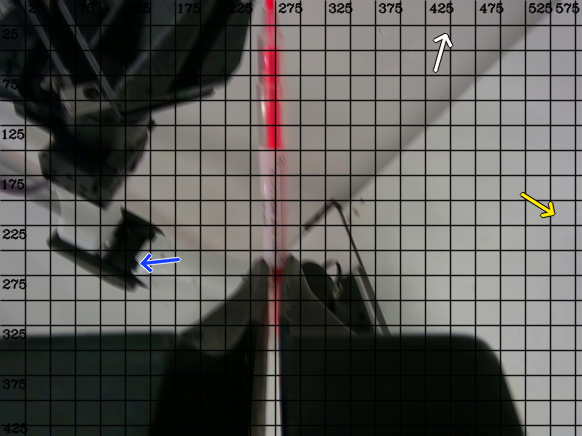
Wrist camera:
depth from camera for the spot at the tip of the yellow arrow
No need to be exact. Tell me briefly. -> 368 millimeters, roughly.
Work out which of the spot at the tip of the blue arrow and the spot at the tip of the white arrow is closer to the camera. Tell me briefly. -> Should be the spot at the tip of the blue arrow.
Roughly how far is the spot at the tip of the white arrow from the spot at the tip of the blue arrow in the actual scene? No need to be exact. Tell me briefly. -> They're about 591 millimeters apart.
